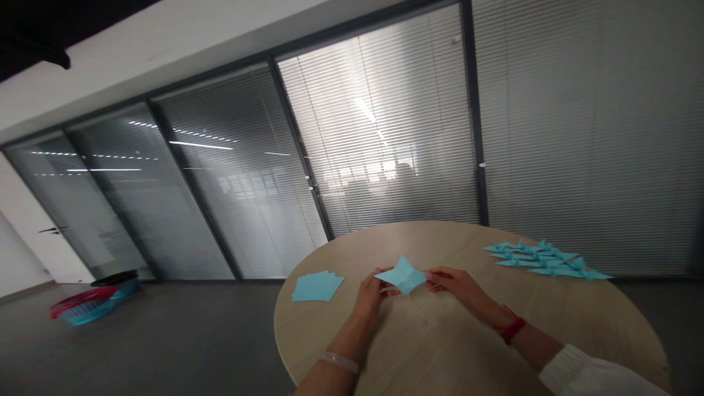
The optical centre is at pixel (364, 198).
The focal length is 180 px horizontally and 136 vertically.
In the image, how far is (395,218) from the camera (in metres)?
1.315

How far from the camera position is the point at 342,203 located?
1.380 m

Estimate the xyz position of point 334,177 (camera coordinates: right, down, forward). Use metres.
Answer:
(-0.219, -0.203, 1.280)

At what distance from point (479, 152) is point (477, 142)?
0.243ft

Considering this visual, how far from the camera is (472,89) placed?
932 mm

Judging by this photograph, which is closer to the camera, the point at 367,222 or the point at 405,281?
the point at 405,281

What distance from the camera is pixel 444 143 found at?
1116mm

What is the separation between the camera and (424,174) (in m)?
1.189

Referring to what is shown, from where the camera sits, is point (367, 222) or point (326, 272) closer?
point (326, 272)

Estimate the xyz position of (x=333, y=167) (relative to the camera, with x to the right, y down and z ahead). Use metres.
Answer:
(-0.225, -0.299, 1.270)

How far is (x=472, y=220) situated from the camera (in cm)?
117.9

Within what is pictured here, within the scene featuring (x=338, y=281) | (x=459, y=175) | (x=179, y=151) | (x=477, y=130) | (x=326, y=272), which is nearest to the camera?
(x=338, y=281)

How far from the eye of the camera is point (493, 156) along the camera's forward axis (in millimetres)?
1049

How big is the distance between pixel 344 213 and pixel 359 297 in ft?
3.449

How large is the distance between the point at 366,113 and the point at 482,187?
932 mm

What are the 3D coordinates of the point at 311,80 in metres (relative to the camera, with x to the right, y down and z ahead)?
(-0.322, -0.954, 1.069)

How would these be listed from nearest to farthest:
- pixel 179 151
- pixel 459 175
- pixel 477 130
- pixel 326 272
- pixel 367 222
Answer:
pixel 326 272 → pixel 477 130 → pixel 459 175 → pixel 367 222 → pixel 179 151

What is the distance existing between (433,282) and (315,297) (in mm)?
323

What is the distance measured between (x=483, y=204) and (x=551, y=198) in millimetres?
393

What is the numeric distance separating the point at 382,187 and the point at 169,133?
1.815 m

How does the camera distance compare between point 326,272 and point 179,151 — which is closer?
point 326,272

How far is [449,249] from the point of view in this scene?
0.640 metres

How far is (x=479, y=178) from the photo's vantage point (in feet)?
3.561
